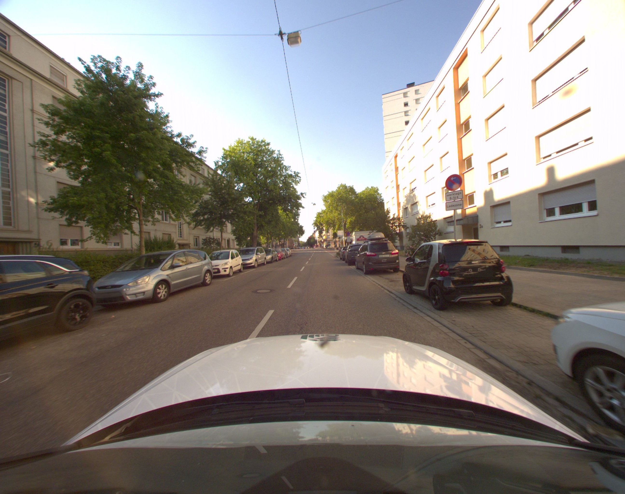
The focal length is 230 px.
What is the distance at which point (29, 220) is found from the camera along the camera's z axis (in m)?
14.9

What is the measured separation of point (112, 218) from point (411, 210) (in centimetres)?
2929

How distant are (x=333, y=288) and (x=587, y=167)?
11.1 meters

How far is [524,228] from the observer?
12446 mm

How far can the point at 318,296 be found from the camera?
7137mm

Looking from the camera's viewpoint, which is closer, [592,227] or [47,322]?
[47,322]

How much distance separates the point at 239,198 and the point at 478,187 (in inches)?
764

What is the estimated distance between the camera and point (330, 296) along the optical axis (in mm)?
7014

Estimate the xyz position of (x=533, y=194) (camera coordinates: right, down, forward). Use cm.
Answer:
(1088, -254, 1177)

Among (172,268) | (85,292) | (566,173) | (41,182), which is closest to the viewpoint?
(85,292)

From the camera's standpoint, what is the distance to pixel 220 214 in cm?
2329

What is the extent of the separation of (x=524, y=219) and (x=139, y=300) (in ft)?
56.7

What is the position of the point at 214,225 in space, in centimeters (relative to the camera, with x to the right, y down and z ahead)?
(-971, -185, 2211)

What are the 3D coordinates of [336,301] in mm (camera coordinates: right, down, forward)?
(541, 1503, 6389)

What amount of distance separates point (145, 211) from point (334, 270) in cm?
1268

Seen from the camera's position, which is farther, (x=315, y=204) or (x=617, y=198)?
(x=315, y=204)

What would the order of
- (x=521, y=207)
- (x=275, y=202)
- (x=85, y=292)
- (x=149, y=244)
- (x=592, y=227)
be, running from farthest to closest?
(x=275, y=202) → (x=149, y=244) → (x=521, y=207) → (x=592, y=227) → (x=85, y=292)

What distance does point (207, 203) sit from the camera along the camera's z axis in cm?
2081

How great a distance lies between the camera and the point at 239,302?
21.8 feet

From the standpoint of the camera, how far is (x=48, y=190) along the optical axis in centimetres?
1593

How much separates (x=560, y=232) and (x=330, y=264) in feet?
43.4

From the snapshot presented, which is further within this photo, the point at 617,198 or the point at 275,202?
the point at 275,202

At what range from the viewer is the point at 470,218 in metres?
16.2
